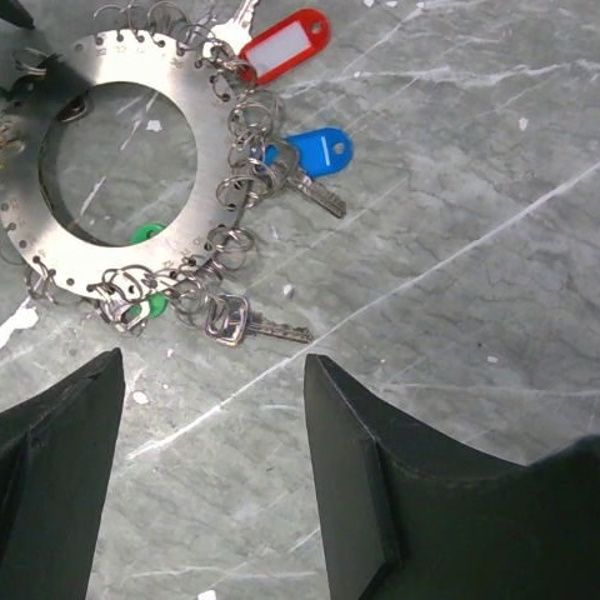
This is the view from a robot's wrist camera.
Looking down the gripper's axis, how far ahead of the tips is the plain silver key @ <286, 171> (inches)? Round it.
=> 5 inches.
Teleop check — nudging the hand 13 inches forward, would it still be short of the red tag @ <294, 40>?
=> No.
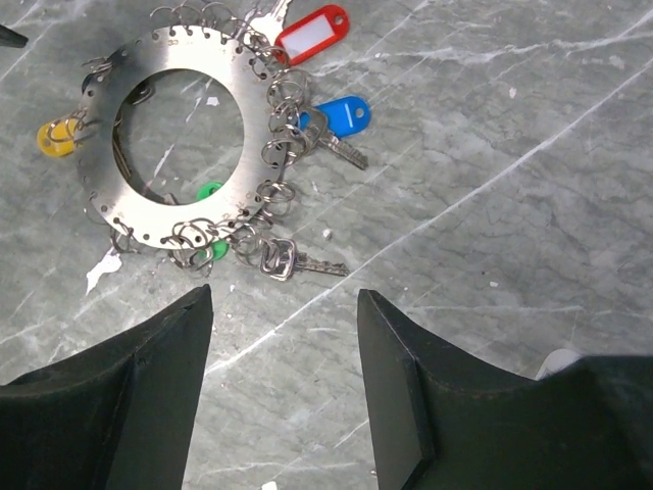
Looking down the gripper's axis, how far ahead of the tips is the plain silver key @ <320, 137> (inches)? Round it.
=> 5 inches.
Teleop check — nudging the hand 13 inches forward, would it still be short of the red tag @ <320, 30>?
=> No.
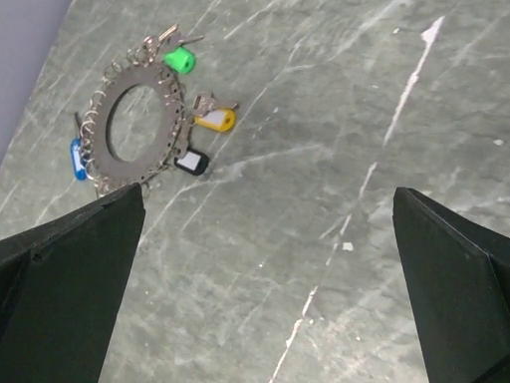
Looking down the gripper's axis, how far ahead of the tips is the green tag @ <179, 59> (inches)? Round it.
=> 10 inches.
